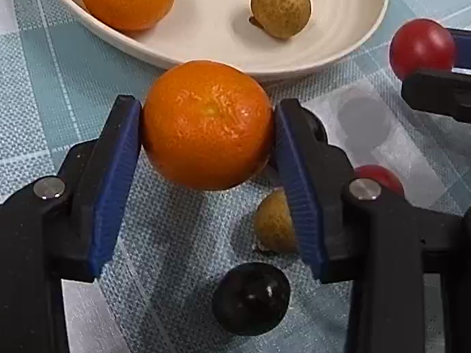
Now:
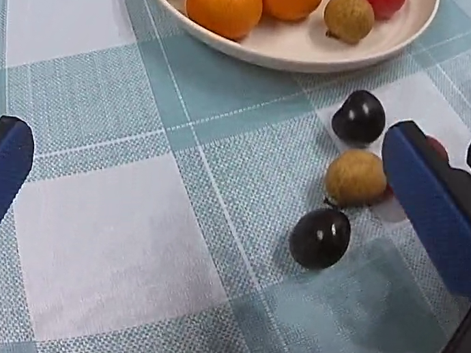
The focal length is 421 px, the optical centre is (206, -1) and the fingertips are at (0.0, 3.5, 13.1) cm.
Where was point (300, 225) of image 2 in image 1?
[227, 283]
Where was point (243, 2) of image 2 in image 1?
out of view
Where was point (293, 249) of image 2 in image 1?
[217, 310]
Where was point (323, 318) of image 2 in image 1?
out of view
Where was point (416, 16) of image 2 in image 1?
[360, 13]
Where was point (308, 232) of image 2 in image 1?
[238, 294]
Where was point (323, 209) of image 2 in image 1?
[254, 264]
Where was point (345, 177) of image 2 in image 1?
[282, 224]
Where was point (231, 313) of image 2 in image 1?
out of view
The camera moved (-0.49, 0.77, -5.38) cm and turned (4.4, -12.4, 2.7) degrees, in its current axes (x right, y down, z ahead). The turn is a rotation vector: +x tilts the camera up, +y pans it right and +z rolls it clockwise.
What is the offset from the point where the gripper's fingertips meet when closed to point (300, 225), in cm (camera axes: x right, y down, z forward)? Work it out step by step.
Same point in image 1: (227, 283)
Lens distortion: too large to triangulate
Depth by eye ≈ 16.0 cm
Right of the camera ≈ 4.1 cm
Down from the camera ≈ 9.8 cm
From the fingertips = (right, down, depth) - fingertips = (4.1, 9.8, 16.0) - (0.0, 3.5, 13.1) = (4.1, 6.3, 2.9) cm
If I closed now, would that point be between the fingertips? no
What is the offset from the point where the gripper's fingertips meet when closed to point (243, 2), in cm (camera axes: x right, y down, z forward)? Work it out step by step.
Same point in image 1: out of view, so can't triangulate
Depth by eye ≈ 24.9 cm
Right of the camera = (x - centre x) * depth / focal length = (243 - 206) * 24.9 / 421 = 2.2 cm
Down from the camera = (y - centre y) * depth / focal length = (2 - (-1)) * 24.9 / 421 = 0.2 cm
From the fingertips = (right, down, depth) - fingertips = (2.2, 0.2, 24.9) - (0.0, 3.5, 13.1) = (2.2, -3.3, 11.8) cm
If I closed now, would that point be between the fingertips? no
